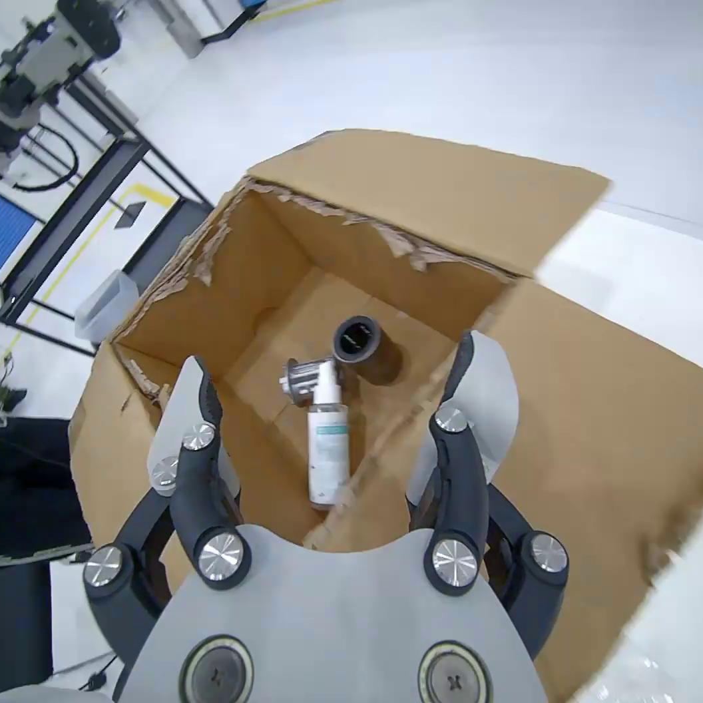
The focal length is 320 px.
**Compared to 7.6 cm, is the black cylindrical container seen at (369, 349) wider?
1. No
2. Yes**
1

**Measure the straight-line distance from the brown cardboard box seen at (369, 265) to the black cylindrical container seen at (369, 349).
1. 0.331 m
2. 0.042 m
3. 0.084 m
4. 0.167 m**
3

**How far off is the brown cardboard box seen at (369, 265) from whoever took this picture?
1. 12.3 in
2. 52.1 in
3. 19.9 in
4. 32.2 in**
1

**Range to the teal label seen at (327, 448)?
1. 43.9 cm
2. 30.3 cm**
2

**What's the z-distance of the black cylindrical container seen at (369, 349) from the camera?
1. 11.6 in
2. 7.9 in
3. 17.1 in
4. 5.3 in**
1

